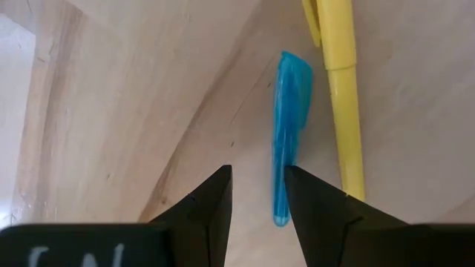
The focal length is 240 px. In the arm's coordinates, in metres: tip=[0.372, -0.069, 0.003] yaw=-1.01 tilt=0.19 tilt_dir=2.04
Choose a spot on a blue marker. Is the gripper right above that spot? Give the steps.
Blue marker: pixel (289, 133)
Going straight down, the gripper lands at: (265, 159)
Offset right in the image ≈ 0.011 m
Offset up in the image ≈ 0.018 m
Image right, in the arm's axes = (cos(yaw), sin(yaw)) = (cos(-1.01), sin(-1.01)) = (0.532, -0.847)
Image up, in the arm's axes = (-sin(yaw), cos(yaw)) = (0.847, 0.532)
Move = offset right · image right + offset up · image up = 0.011 · (0.532, -0.847) + 0.018 · (0.847, 0.532) = (0.021, 0.000) m
Goal = tip + move = (0.372, -0.069) + (0.021, 0.000) = (0.393, -0.069) m
Length of the move = √(0.021² + 0.000²) = 0.021 m
Lined up (within 0.02 m)? 0.021 ≥ 0.02, so no
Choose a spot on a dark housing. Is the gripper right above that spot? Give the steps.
Dark housing: pixel (75, 248)
Going straight down, the gripper lands at: (265, 159)
Offset right in the image ≈ -0.020 m
Offset up in the image ≈ 0.026 m (measured in the arm's xy plane; from this camera angle, the point appears below the landing spot)
Image right, in the arm's axes = (cos(yaw), sin(yaw)) = (cos(-1.01), sin(-1.01)) = (0.532, -0.847)
Image up, in the arm's axes = (-sin(yaw), cos(yaw)) = (0.847, 0.532)
Move = offset right · image right + offset up · image up = -0.020 · (0.532, -0.847) + 0.026 · (0.847, 0.532) = (0.011, 0.031) m
Goal = tip + move = (0.372, -0.069) + (0.011, 0.031) = (0.383, -0.038) m
Length of the move = √(0.011² + 0.031²) = 0.033 m
Lined up (within 0.02 m)? 0.033 ≥ 0.02, so no
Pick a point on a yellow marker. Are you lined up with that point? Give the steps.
Yellow marker: pixel (343, 97)
Going straight down, the gripper lands at: (265, 159)
Offset right in the image ≈ 0.032 m
Offset up in the image ≈ 0.036 m
Image right, in the arm's axes = (cos(yaw), sin(yaw)) = (cos(-1.01), sin(-1.01)) = (0.532, -0.847)
Image up, in the arm's axes = (-sin(yaw), cos(yaw)) = (0.847, 0.532)
Move = offset right · image right + offset up · image up = 0.032 · (0.532, -0.847) + 0.036 · (0.847, 0.532) = (0.048, -0.008) m
Goal = tip + move = (0.372, -0.069) + (0.048, -0.008) = (0.420, -0.077) m
Length of the move = √(0.048² + (-0.008)²) = 0.049 m
Lined up (within 0.02 m)? 0.049 ≥ 0.02, so no
